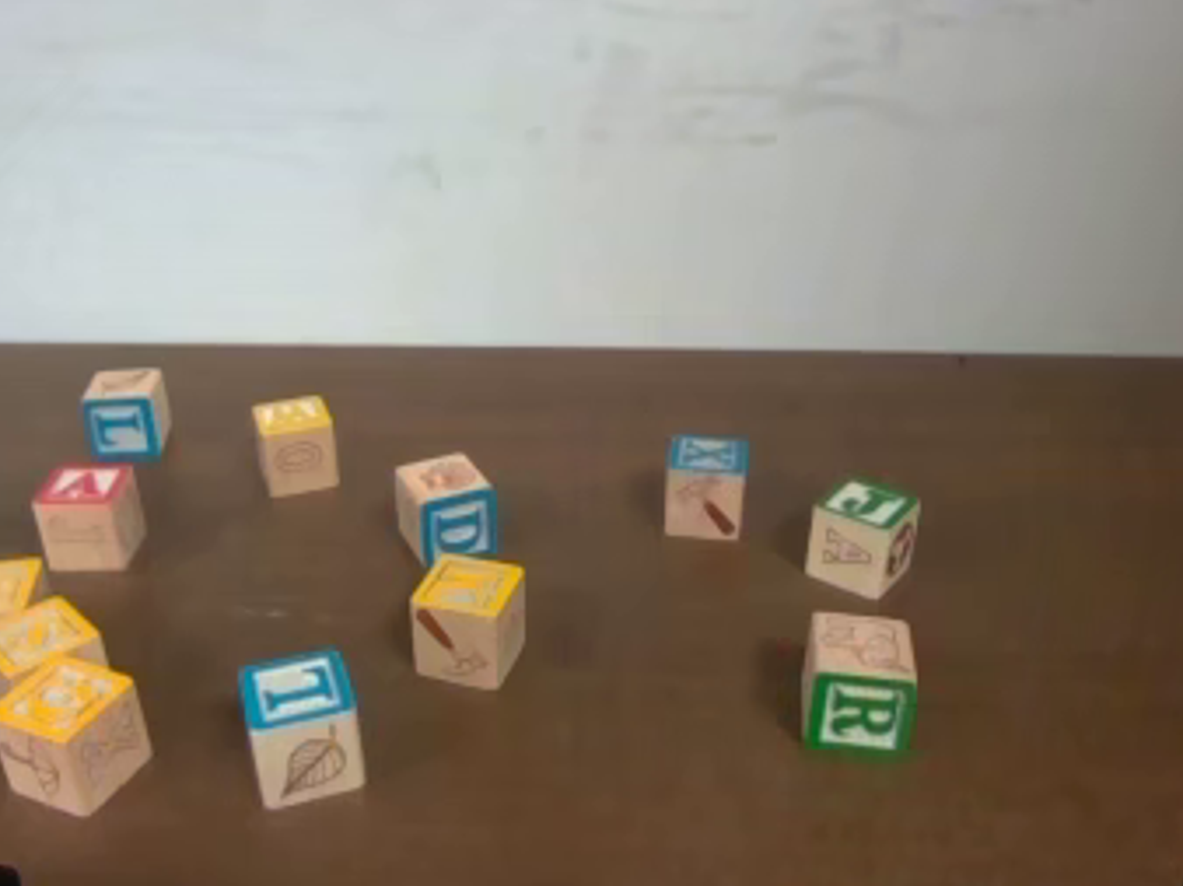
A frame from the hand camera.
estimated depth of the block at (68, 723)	319 millimeters
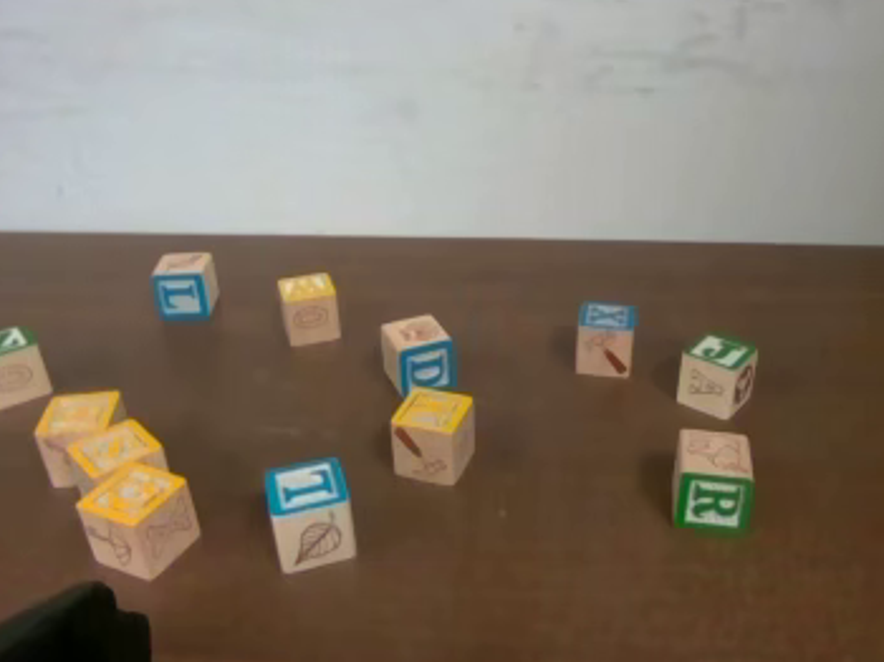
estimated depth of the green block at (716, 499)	342 millimeters
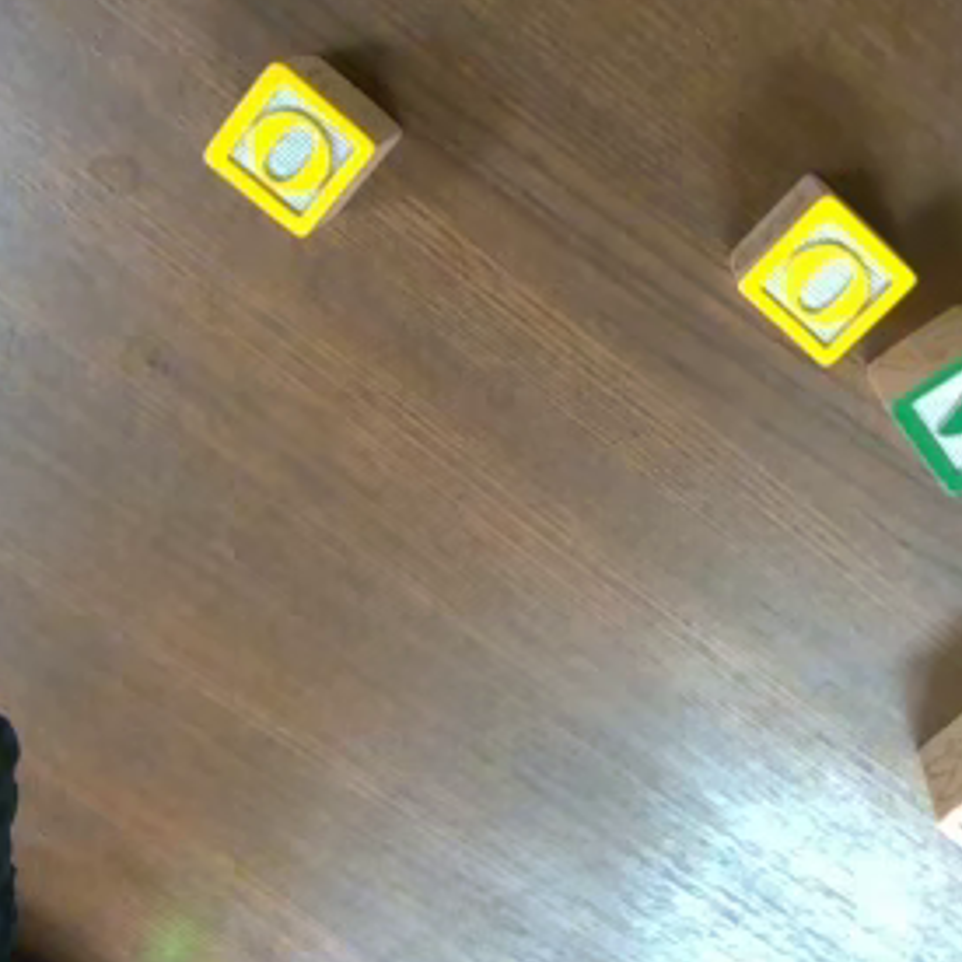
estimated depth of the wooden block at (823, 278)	263 millimeters
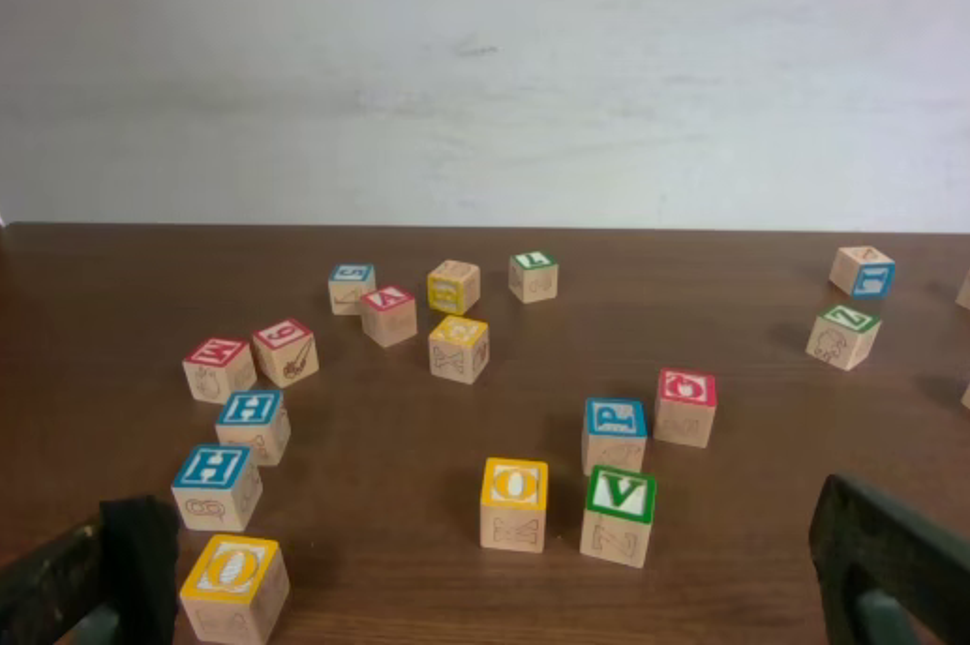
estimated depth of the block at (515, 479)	290 millimeters
